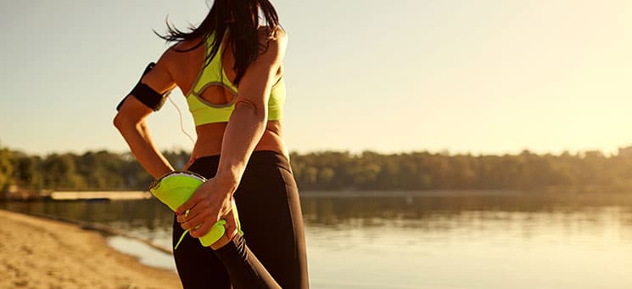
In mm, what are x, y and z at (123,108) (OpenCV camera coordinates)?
(-530, -99, 1771)

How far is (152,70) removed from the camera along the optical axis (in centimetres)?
177

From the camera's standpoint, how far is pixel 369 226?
4184 centimetres

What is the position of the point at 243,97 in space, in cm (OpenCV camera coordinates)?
(-16, -10, 141)

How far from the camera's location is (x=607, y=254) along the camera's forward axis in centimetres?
2797

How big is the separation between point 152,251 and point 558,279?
43.7ft

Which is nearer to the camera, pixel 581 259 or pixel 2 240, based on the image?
pixel 2 240

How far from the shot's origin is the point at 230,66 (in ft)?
5.16

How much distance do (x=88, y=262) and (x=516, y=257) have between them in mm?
16801

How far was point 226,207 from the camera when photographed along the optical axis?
1.29 metres

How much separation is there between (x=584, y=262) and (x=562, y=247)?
18.9 feet

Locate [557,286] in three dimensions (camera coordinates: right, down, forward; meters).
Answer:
(6.98, 4.08, 18.59)

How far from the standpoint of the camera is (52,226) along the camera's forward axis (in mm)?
29906

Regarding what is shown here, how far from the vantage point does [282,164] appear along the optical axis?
1587mm

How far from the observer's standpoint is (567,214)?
58.4 metres

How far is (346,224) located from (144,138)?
41983 millimetres

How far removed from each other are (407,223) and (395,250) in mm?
18387

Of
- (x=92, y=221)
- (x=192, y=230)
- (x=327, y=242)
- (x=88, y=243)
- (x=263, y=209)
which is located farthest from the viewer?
(x=92, y=221)

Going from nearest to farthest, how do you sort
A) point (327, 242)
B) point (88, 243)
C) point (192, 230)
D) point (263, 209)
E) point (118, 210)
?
point (192, 230)
point (263, 209)
point (88, 243)
point (327, 242)
point (118, 210)

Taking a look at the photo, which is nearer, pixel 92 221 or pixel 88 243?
pixel 88 243

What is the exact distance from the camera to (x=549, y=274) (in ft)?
68.4

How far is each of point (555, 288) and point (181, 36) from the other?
18.4m

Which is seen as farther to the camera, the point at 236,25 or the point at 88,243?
the point at 88,243
